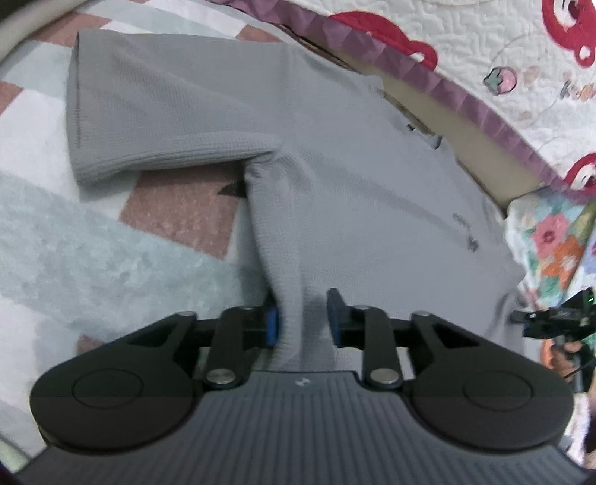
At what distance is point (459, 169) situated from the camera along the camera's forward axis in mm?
485

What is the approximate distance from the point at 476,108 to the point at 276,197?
472mm

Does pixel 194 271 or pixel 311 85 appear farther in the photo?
pixel 311 85

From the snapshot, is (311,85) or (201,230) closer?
(201,230)

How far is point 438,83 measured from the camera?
39.5cm

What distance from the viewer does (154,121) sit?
0.465ft

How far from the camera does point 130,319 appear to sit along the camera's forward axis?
10.4 cm

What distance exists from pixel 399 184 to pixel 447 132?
32.0 cm

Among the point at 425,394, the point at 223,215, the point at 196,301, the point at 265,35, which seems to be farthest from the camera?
the point at 265,35

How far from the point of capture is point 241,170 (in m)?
0.18

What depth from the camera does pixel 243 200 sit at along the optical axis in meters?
0.17

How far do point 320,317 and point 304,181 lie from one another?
0.09 metres

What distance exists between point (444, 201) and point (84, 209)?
0.40 metres

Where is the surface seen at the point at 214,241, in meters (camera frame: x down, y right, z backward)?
(0.005, -0.047, -0.147)

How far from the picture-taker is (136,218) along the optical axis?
12.5cm

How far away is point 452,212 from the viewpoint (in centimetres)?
35.6

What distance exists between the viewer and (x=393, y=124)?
355 mm

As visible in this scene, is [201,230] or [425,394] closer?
[425,394]

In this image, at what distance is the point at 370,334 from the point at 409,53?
46.0cm

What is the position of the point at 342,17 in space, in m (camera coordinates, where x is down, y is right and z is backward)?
(-0.331, 0.064, -0.331)

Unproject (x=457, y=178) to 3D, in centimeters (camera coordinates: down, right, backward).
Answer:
(-9.7, 28.5, -44.1)

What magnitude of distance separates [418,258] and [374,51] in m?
0.34

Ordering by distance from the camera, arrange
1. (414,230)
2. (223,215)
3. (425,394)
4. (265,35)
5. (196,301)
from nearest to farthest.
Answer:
(425,394) → (196,301) → (223,215) → (414,230) → (265,35)
